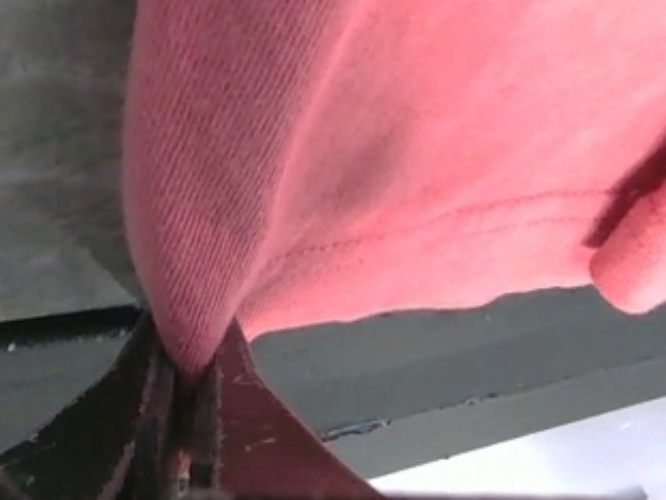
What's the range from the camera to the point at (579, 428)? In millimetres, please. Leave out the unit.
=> 364
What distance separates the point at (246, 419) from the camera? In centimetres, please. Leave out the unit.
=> 9.2
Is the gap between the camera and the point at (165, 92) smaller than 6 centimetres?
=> no
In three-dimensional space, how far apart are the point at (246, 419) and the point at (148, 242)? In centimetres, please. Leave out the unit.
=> 3.1
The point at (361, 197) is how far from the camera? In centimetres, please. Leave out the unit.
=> 13.7
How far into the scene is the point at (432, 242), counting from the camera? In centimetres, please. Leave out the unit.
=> 15.7
